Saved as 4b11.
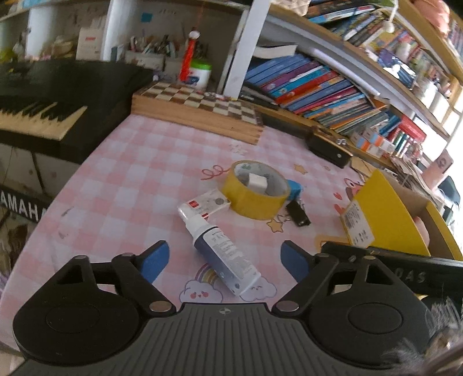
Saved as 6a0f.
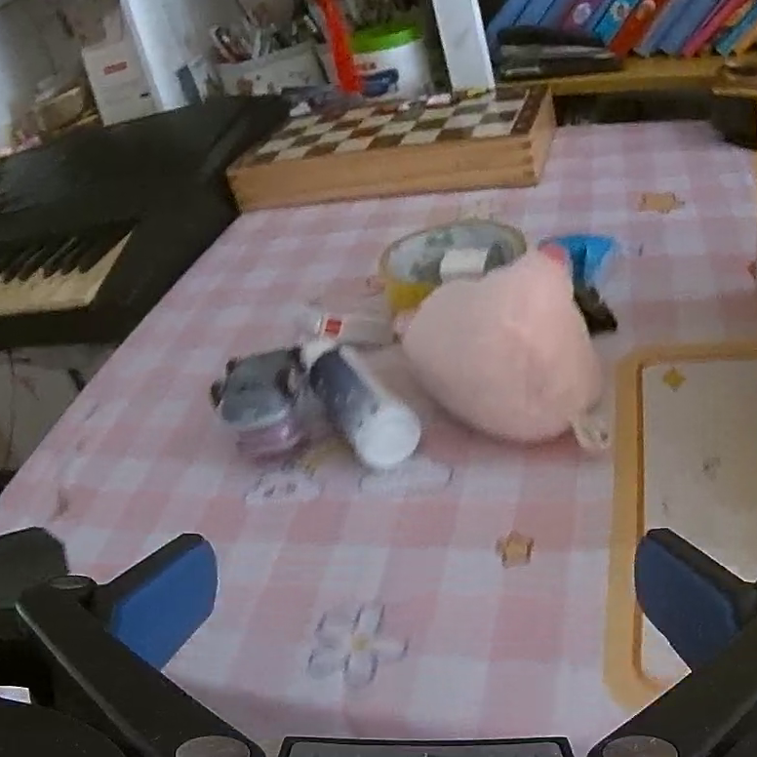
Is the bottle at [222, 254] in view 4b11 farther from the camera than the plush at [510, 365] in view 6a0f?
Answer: no
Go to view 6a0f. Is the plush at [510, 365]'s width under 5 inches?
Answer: yes
